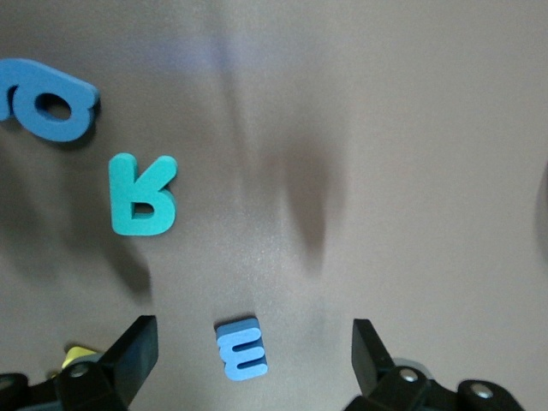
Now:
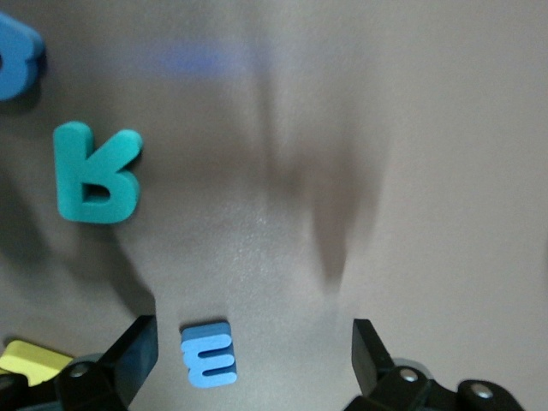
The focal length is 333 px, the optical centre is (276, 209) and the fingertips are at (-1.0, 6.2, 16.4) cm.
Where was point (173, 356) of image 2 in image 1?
[210, 352]
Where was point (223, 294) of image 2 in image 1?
[250, 292]
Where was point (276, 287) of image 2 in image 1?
[297, 282]
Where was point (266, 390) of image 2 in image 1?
[294, 381]
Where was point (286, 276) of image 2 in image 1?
[304, 271]
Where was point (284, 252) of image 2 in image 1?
[301, 249]
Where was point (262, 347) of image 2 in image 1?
[288, 339]
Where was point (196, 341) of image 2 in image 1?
[230, 336]
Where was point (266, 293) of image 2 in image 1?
[288, 288]
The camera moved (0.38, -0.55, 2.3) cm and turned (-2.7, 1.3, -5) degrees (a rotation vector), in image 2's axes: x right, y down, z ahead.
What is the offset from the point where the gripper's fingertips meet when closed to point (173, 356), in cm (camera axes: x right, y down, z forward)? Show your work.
In image 1: (210, 352)
Lens distortion: small
Without the rotation = (210, 352) rotated by (2.7, -1.3, 5) degrees = (192, 328)
Disparity in y = 328 − 356 = -28 px
Pixels from centre = 328 − 209 = 119 px
Depth = (focal length × move down − pixels from centre × move ahead) ÷ disparity = (333 × (-0.55) − 119 × 2.3) ÷ (-28) = (-183.15 − 273.7) ÷ (-28) = -456.85 ÷ (-28) = 16.3 cm
Right of the camera = (x − centre x) × depth ÷ focal length = (173 − 276) × 16.3 ÷ 333 = -5.0 cm
Down from the camera = (y − centre y) × depth ÷ focal length = (356 − 209) × 16.3 ÷ 333 = 7.2 cm
From the fingertips = (right, down, depth) − fingertips = (-5.0, 7.2, 16.3) − (-1.0, 6.2, 16.4) = (-4.0, 1.0, -0.1) cm
Between the fingers? maybe
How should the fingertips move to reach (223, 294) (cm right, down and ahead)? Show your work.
In image 1: (250, 292)
Lens distortion: small
Without the rotation = (250, 292) rotated by (2.7, -1.3, 5) degrees = (236, 273)
Disparity in y = 273 − 294 = -21 px
Pixels from centre = 273 − 209 = 64 px
Depth = (focal length × move down − pixels from centre × move ahead) ÷ disparity = (333 × (-0.55) − 64 × 2.3) ÷ (-21) = (-183.15 − 147.2) ÷ (-21) = -330.35 ÷ (-21) = 15.7 cm
Right of the camera = (x − centre x) × depth ÷ focal length = (223 − 276) × 15.7 ÷ 333 = -2.5 cm
Down from the camera = (y − centre y) × depth ÷ focal length = (294 − 209) × 15.7 ÷ 333 = 4.0 cm
From the fingertips = (right, down, depth) − fingertips = (-2.5, 4.0, 15.7) − (-1.0, 6.2, 16.4) = (-1.5, -2.2, -0.7) cm
Between the fingers? no
